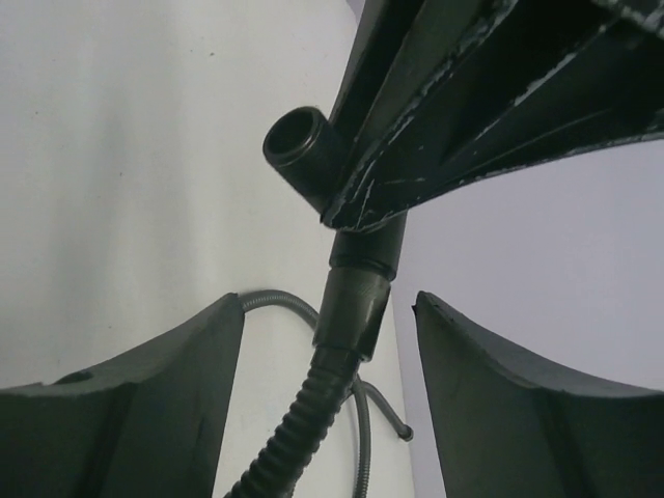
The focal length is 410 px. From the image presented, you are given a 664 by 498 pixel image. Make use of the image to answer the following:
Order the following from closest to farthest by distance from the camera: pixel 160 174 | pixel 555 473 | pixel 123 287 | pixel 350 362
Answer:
pixel 555 473
pixel 350 362
pixel 123 287
pixel 160 174

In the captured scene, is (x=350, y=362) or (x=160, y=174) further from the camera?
(x=160, y=174)

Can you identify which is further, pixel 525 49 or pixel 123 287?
pixel 123 287

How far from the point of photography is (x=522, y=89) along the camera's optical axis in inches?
3.56

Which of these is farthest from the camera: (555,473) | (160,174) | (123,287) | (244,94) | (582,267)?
(582,267)

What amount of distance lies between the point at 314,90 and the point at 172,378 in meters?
0.51

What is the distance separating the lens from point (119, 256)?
232mm

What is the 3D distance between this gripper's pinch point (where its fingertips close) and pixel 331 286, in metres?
0.02

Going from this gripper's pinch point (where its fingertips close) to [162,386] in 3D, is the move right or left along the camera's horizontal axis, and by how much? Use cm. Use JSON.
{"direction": "left", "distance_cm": 3.2}

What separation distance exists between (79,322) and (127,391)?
0.553 ft

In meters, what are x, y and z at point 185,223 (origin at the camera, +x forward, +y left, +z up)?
(0.283, 0.104, 0.022)

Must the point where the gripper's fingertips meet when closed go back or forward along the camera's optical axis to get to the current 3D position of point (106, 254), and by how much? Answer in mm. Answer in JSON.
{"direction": "forward", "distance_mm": 74}

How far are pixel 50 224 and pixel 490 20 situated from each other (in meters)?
0.21

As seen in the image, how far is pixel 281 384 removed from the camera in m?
0.37

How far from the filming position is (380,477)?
553 millimetres

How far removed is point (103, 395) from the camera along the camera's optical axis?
2.42 inches

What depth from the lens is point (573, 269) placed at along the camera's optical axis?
59.3 cm

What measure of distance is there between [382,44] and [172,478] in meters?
0.11

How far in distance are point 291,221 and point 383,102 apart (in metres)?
0.33

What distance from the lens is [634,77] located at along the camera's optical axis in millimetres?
92

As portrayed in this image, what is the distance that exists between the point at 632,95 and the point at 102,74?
0.26 metres

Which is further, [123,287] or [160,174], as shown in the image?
[160,174]

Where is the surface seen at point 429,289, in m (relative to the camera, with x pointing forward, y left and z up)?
(0.687, -0.163, -0.060)

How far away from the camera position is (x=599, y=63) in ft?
0.29

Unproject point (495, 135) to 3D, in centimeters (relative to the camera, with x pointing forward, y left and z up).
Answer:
(10.3, -4.1, 3.0)

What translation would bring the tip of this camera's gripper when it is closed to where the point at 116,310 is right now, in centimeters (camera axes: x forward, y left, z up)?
(7.6, 12.0, -1.4)

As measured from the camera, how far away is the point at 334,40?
2.096 feet
